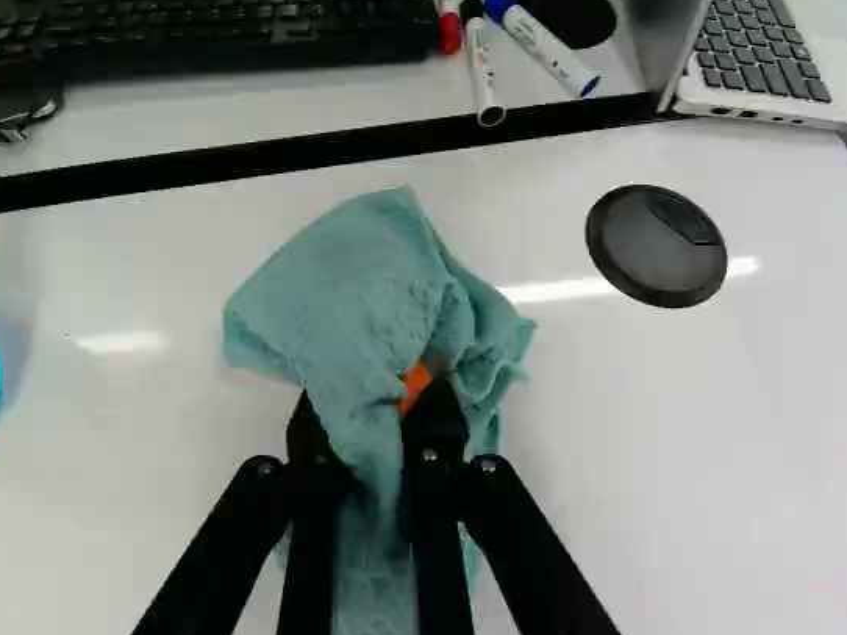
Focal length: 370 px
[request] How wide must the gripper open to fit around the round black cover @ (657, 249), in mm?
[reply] 91
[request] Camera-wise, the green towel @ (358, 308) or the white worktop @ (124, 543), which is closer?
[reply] green towel
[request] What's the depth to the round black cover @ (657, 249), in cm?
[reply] 23.8
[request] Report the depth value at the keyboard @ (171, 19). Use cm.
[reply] 26.8
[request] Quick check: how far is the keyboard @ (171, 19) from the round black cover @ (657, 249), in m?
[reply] 0.373
